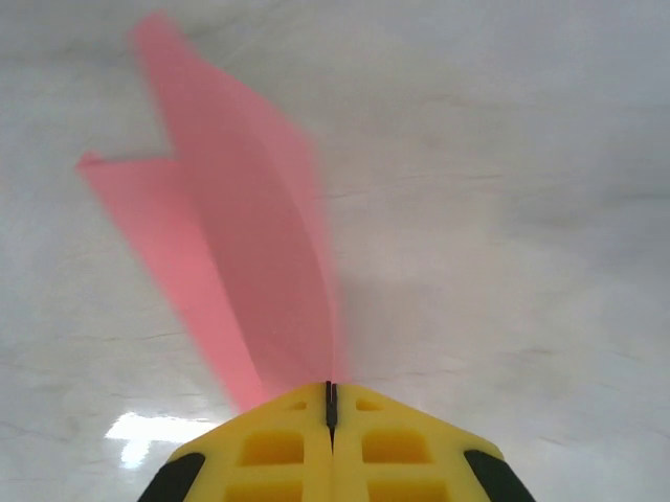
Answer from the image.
the surface at [80, 116] z distance from camera:
14.9 cm.
viewer distance to the paper plane seen at [245, 251]:
16.5 cm.
dist the surface at [126, 319] to the surface at [298, 145]:
9.6 cm.
sensor-to-surface at [126, 319] distance:
15.9 cm.
depth gap the surface at [557, 436] vs the surface at [298, 145]:
3.9 cm.
range to the surface at [43, 247]:
15.1 cm.
the surface at [411, 17] z distance from camera:
16.9 cm.
depth reading for the surface at [41, 472]:
15.9 cm.
